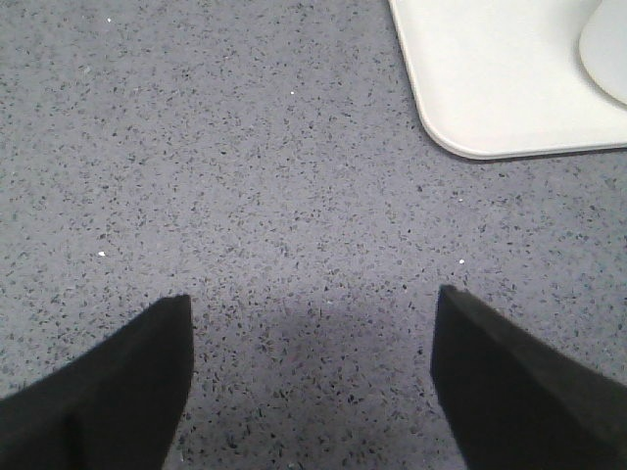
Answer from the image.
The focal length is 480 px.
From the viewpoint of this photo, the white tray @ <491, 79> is 0.31 meters away.
